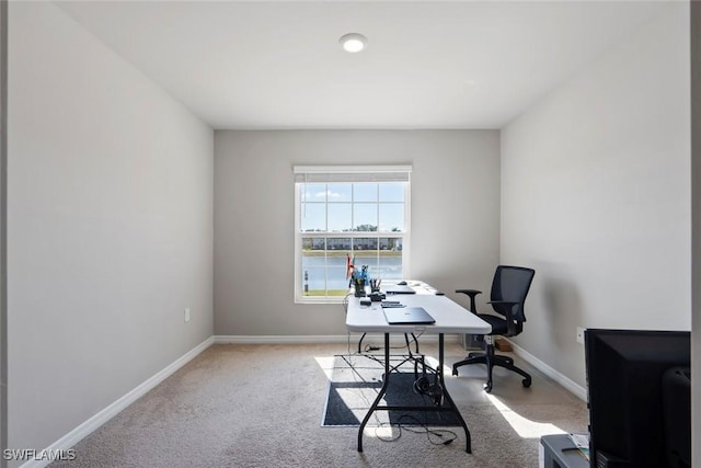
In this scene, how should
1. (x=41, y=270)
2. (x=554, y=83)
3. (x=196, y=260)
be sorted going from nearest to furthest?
(x=41, y=270) → (x=554, y=83) → (x=196, y=260)

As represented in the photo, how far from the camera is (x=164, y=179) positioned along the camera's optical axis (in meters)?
2.88

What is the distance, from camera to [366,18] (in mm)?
1927

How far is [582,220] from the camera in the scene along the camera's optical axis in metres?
2.51

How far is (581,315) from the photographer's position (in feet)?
8.27

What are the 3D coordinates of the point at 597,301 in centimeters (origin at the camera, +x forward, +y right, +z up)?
(235, 177, -49)

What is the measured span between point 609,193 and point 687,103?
2.06 ft

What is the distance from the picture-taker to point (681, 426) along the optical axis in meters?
0.71

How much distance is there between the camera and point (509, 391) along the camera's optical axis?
2639mm

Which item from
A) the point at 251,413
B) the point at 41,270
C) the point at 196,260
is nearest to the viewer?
the point at 41,270

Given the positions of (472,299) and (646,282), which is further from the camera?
(472,299)

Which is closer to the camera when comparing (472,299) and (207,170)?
(472,299)

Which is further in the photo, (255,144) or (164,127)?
(255,144)

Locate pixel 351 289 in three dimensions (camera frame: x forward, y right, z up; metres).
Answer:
(2.91, 0.00, -0.50)

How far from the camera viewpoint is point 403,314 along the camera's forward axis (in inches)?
80.5

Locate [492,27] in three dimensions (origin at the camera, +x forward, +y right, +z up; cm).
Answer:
(202, 88, 127)

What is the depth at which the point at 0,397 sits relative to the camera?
921 mm

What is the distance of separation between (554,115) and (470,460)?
2.73m

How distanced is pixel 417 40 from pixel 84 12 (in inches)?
78.1

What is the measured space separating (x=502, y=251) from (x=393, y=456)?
266cm

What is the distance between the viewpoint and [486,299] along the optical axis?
3830 mm

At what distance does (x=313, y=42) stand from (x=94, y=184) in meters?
1.69

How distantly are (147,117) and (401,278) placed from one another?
2946 mm
